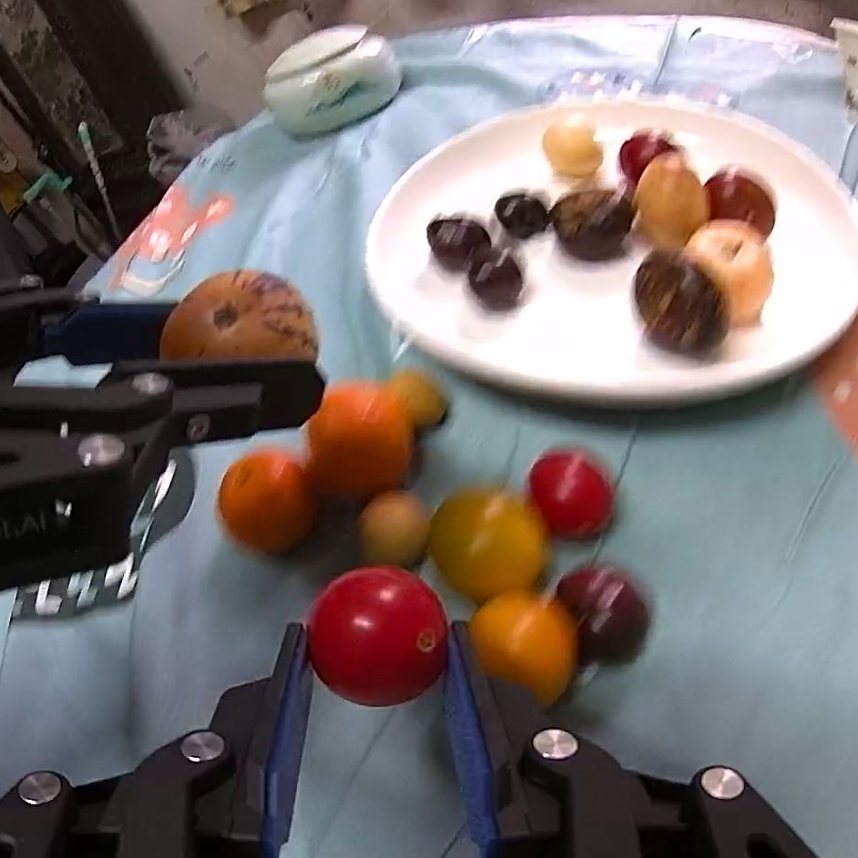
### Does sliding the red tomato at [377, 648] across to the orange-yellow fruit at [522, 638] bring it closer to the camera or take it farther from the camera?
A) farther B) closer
A) farther

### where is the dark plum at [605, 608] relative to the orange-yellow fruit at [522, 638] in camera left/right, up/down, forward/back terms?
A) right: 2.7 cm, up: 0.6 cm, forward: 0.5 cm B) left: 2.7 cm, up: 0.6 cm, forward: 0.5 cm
A) right: 2.7 cm, up: 0.6 cm, forward: 0.5 cm

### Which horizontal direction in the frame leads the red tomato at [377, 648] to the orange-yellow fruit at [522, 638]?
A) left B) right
B) right

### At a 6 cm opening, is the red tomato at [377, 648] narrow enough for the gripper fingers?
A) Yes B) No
A) Yes

